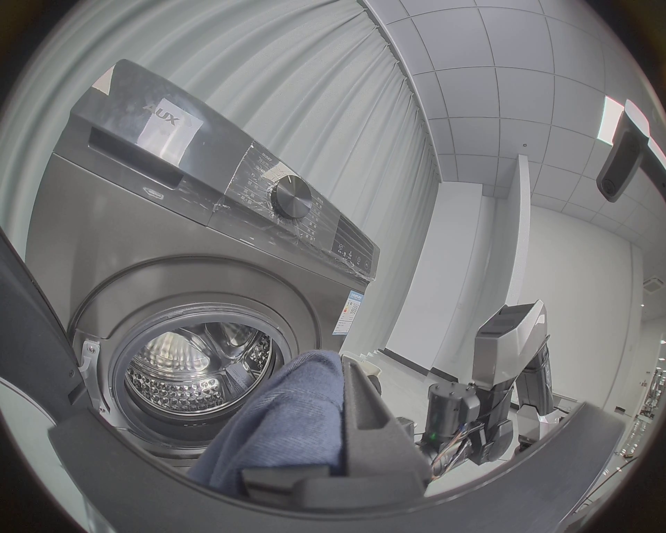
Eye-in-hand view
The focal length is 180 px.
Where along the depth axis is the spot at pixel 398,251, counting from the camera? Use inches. Around 71.5 inches
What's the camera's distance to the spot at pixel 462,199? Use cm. Around 235.9 centimetres
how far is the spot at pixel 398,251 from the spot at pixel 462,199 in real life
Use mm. Around 1723 millimetres
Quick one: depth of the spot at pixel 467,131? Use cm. Around 160.4 centimetres
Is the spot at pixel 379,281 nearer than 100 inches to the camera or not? Yes
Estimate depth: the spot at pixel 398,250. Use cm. Around 181.1 centimetres
